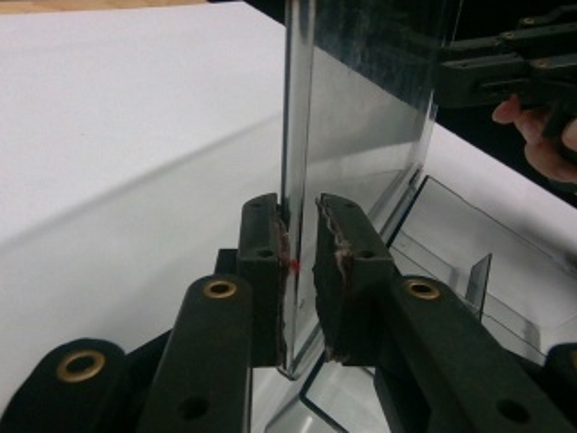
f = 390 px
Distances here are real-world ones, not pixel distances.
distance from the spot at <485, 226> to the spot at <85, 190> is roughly 0.230 m
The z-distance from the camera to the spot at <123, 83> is 0.269 m.
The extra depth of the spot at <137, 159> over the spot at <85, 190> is 0.031 m.
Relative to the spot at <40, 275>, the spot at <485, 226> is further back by 0.096 m.
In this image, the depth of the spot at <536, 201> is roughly 0.412 m.
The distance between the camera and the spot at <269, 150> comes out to 0.282 m.
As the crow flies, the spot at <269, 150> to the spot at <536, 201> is 0.296 m.
